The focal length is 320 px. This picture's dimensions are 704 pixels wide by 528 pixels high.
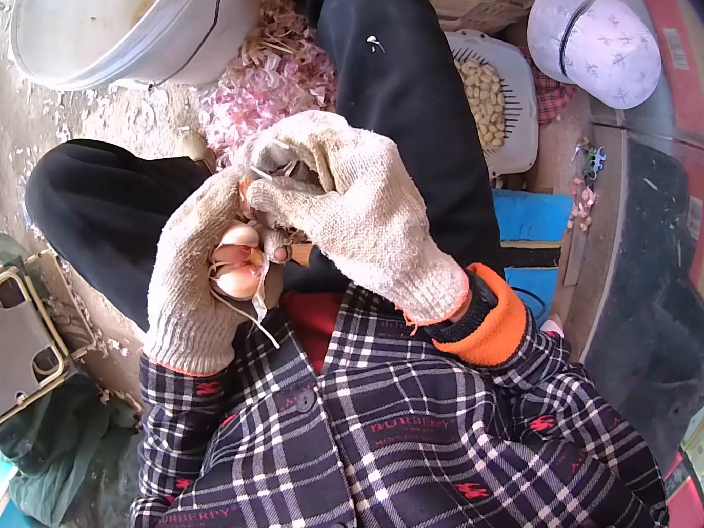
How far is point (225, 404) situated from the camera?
0.736ft

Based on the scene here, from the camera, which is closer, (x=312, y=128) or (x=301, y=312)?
(x=312, y=128)

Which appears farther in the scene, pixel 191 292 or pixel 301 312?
pixel 301 312

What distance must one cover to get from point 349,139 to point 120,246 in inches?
9.39

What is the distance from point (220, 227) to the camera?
176 mm

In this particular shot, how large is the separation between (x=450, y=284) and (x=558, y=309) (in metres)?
0.651

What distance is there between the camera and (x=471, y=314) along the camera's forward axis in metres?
0.194

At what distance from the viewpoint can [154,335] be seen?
6.87 inches

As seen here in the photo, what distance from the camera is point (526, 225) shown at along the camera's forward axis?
0.470 m

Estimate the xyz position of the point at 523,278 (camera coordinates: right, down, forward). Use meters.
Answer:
(0.313, 0.023, 0.508)

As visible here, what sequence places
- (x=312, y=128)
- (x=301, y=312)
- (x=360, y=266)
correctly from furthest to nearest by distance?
(x=301, y=312), (x=360, y=266), (x=312, y=128)

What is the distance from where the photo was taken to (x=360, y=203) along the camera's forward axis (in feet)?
0.516

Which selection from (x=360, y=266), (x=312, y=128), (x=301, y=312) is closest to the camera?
(x=312, y=128)

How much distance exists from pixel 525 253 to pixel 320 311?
0.417 metres

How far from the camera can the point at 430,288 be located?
18.0cm

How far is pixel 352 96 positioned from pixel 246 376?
25.7 cm

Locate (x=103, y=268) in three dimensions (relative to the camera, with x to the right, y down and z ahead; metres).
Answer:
(-0.237, 0.002, 0.237)

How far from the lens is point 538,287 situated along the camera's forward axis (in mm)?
514

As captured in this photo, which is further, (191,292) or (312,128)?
(191,292)

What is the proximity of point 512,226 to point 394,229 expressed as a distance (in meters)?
0.396

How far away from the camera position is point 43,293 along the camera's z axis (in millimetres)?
887

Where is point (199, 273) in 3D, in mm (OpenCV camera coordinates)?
(-91, 6, 175)

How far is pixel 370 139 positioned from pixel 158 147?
63.2cm
